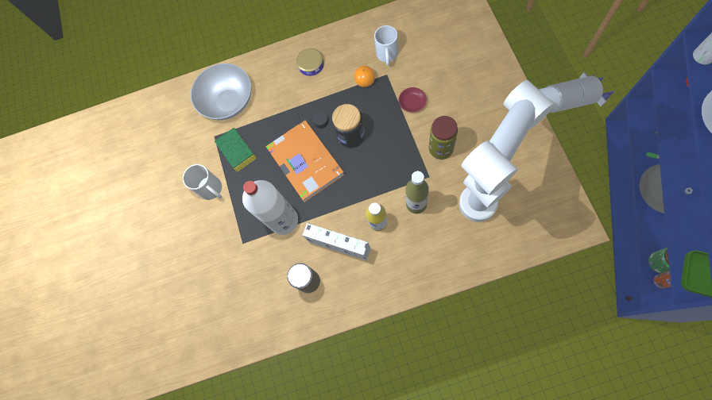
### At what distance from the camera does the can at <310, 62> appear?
1.50 m, roughly.

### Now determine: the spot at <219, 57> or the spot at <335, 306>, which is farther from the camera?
The spot at <219, 57>, I'd say.

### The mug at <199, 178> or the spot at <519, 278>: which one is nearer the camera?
Going with the mug at <199, 178>.

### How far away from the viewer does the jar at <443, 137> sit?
About 1.26 m.

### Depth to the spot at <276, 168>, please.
Somewhere near 1.44 m.

